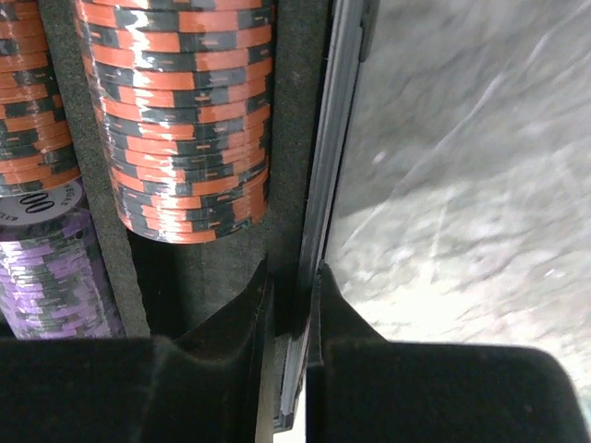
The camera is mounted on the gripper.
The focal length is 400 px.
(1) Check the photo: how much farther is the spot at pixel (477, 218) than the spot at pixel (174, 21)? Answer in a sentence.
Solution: How much farther the spot at pixel (477, 218) is than the spot at pixel (174, 21) from the camera: 7.1 centimetres.
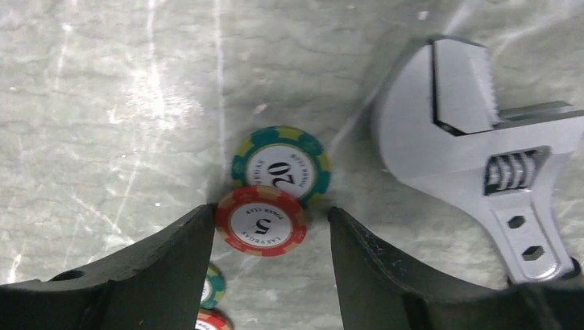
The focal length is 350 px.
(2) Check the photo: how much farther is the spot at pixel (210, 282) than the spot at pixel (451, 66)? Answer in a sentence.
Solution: How much farther the spot at pixel (210, 282) is than the spot at pixel (451, 66) from the camera: 6.1 centimetres.
